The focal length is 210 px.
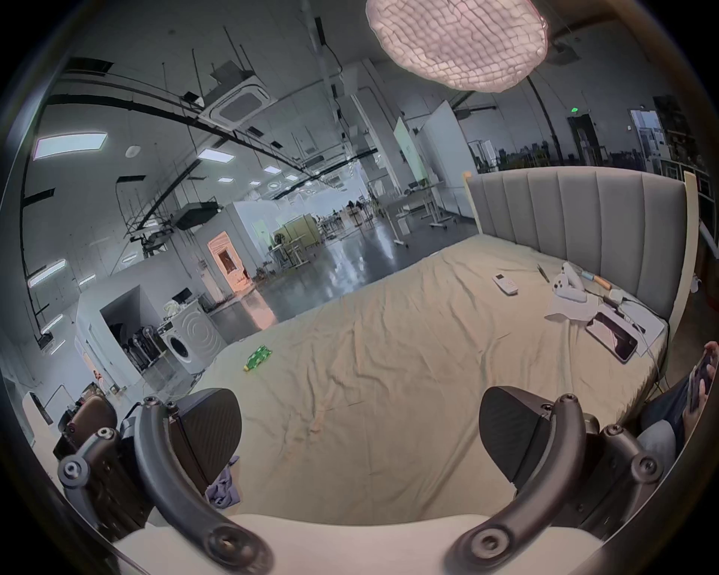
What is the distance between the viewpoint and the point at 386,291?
104.7 centimetres

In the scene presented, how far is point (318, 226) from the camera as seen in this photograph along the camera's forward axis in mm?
6807

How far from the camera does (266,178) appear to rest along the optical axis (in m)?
6.567

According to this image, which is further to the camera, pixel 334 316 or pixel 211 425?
pixel 334 316

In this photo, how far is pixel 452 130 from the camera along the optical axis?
84.24 inches

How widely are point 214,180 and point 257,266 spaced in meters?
3.579

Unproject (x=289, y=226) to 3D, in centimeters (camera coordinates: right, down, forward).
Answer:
(-231.8, -200.8, 657.4)

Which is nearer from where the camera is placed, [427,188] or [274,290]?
[427,188]

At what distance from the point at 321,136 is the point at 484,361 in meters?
8.165

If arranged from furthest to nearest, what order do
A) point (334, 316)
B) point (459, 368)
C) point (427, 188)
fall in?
point (427, 188), point (334, 316), point (459, 368)

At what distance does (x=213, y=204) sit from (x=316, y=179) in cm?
373.9

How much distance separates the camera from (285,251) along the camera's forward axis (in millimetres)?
6272

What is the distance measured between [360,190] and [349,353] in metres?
6.938

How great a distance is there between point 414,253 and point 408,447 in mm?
2704

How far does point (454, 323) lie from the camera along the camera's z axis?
2.056 feet

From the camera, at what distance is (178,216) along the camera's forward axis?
4851 mm

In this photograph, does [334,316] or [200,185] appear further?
[200,185]

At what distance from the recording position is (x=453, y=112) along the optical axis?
1.863 metres

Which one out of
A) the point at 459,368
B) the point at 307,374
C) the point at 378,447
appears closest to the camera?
the point at 378,447

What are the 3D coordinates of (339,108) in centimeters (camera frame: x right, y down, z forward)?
(-66.5, -585.7, 533.2)

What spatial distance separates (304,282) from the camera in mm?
4154

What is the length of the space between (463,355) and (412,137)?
13.594 feet

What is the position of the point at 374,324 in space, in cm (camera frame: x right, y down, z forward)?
(5.9, 14.6, 83.1)
